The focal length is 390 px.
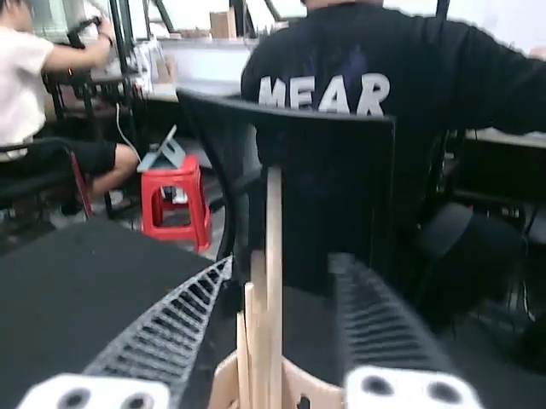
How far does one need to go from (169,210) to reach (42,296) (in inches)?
58.41

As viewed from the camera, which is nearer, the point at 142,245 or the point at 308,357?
the point at 308,357

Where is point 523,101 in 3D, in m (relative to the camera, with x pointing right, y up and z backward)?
(0.353, 0.136, -0.535)

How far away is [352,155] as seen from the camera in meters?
0.62

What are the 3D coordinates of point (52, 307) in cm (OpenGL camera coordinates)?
(-26.2, -13.0, -47.2)

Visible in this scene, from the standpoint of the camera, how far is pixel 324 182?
662 mm

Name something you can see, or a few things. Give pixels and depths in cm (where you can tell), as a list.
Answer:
- red stool (175, 200): 193.0 cm
- tall chopstick (273, 256)
- black chair (324, 196): 67.7 cm

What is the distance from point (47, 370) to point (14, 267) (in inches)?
8.69

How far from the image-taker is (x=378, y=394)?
0.242 ft

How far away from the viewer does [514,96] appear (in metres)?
0.54

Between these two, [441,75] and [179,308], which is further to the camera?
[441,75]

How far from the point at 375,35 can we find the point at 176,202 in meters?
1.50

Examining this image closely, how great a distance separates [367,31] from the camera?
606mm

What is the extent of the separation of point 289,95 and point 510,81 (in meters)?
0.33

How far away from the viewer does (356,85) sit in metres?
0.62

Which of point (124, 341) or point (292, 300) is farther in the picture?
point (292, 300)

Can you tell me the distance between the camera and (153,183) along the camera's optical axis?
1655mm

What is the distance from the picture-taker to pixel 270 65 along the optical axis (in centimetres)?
68.6
